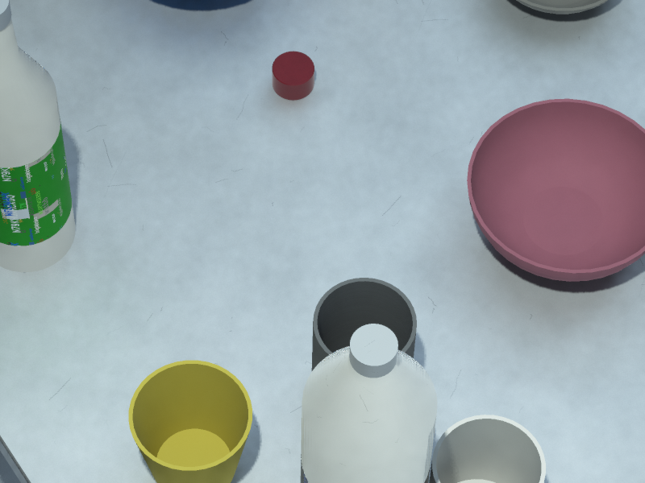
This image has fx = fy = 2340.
how far away is the bottle located at (368, 414) from the camera in this shot
No need to be exact.
=> Along the camera's viewing axis, the bottle located at (368, 414) is 1.5 metres out.
Estimate how far from the lens the cup located at (191, 422) is. No need to be exact.
=> The distance between the lens and the cup located at (191, 422) is 1.8 metres.
Camera-to-cylinder located at (293, 76) range? No need to be exact.
=> Seen from the camera, the cylinder located at (293, 76) lies at a depth of 1.9 metres.
How far from the camera would you say the surface at (343, 216) is? No need to be exact.
=> The photo places the surface at (343, 216) at a depth of 1.9 metres.
